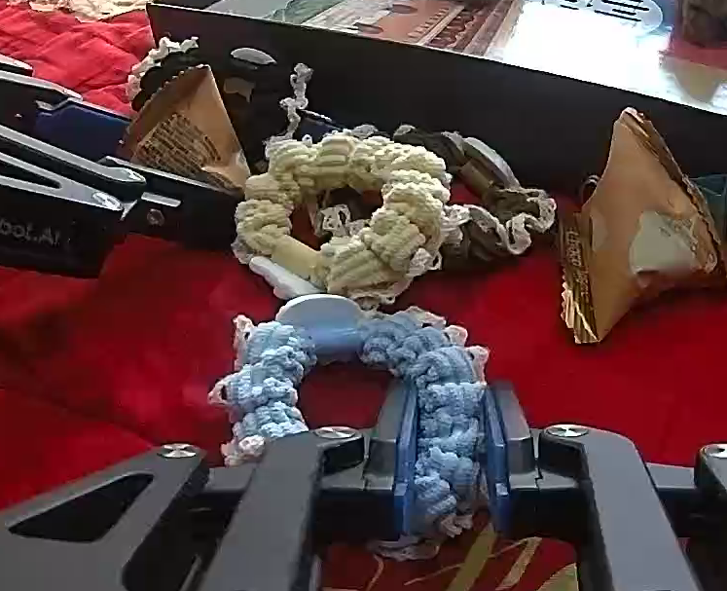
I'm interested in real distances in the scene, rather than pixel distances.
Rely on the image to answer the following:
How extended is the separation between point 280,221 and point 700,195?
0.119m

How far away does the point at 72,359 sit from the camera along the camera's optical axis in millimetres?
194

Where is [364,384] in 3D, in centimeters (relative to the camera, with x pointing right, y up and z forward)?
(0.0, -1.9, 15.8)

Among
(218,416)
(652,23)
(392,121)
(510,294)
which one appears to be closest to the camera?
(218,416)

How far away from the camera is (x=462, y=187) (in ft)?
0.772

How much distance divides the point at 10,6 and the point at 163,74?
27.2 centimetres

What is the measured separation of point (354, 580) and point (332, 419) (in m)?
0.035

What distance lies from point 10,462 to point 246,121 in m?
0.142

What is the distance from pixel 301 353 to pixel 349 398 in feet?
0.049

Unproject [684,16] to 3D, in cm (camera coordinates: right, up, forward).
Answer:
(14.9, 13.0, 29.8)

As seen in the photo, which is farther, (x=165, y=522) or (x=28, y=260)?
(x=28, y=260)

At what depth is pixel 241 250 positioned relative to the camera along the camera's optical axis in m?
0.206

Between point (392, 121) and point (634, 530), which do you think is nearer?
point (634, 530)

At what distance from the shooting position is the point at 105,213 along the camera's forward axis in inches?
6.40

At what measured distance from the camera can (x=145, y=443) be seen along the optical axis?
0.570ft

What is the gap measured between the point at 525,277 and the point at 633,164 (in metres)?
0.045

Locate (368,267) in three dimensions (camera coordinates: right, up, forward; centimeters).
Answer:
(0.1, 0.7, 18.3)

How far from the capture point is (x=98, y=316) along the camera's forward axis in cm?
20.4

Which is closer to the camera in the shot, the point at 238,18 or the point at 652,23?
the point at 238,18

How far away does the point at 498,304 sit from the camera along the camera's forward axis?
19.7 cm

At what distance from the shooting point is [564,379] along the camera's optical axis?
0.578 ft

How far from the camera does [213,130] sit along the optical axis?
22.7cm

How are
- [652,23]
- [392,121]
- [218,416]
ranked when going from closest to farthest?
[218,416] < [392,121] < [652,23]
